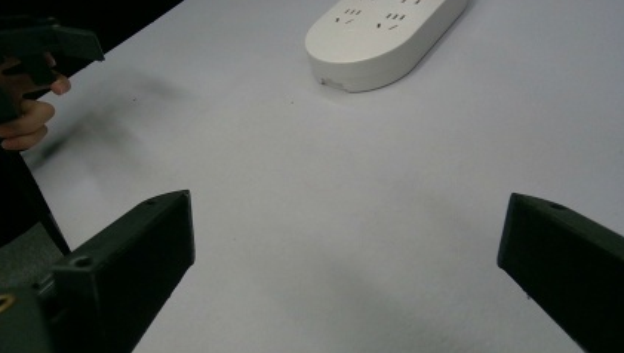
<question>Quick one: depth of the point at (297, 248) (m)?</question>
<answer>Around 0.199m.</answer>
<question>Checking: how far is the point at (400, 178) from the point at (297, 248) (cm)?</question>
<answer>Around 7.9cm.</answer>
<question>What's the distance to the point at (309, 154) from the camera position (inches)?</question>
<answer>Around 9.5in.</answer>
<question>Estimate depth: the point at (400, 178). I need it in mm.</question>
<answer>Around 206mm.</answer>
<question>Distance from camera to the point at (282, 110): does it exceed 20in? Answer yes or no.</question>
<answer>No.</answer>
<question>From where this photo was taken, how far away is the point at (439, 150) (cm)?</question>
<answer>Around 20.9cm.</answer>
